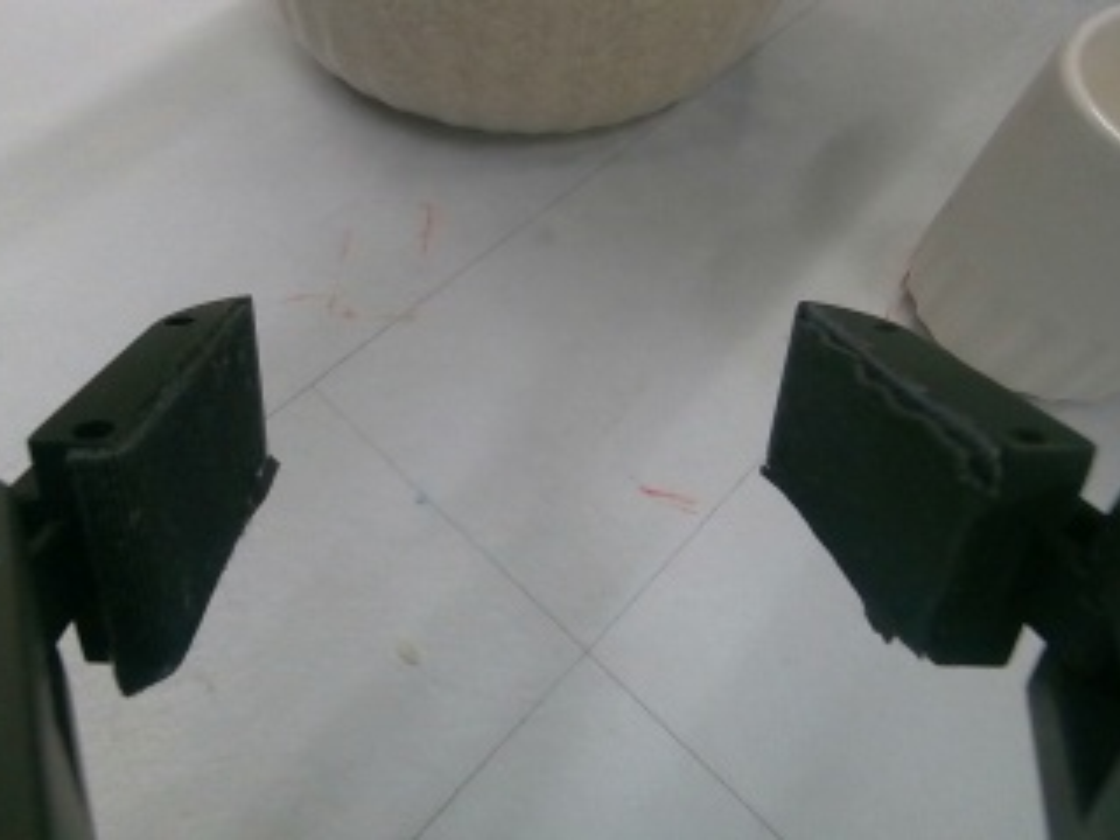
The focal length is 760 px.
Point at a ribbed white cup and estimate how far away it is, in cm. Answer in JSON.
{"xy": [1076, 229], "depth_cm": 15.2}
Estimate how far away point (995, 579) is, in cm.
7.8
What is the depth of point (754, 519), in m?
0.175
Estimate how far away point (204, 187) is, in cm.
22.6
